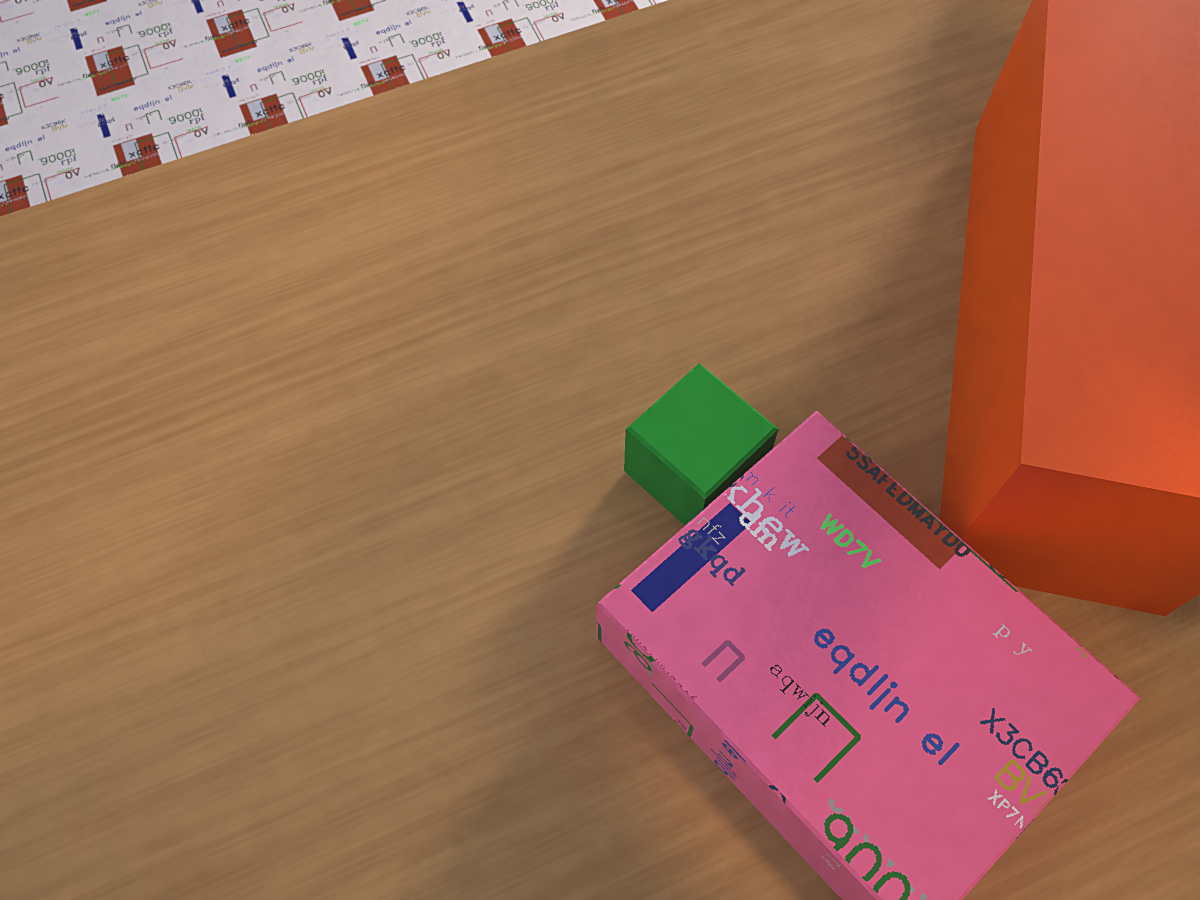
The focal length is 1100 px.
Taking depth into account, the box located at column 861, row 672 and the block located at column 695, row 443 are 0.065 m apart.
The box located at column 861, row 672 has a depth from the camera of 0.238 m.
In this image, the depth of the block located at column 695, row 443 is roughly 0.264 m.
From the camera, the spot at column 1003, row 167 is more distant than the spot at column 901, row 558 by 0.040 m.
